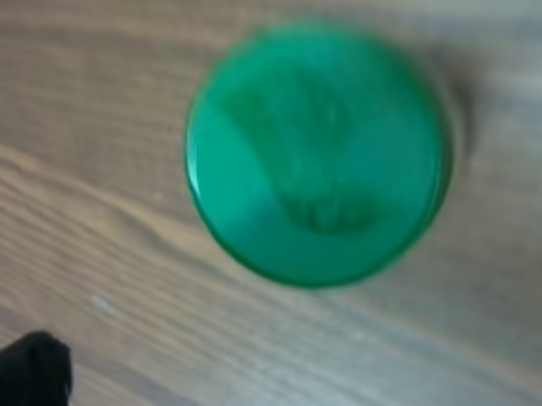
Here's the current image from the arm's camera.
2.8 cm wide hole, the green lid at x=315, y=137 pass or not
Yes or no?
no

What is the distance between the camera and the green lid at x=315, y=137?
14.0 cm

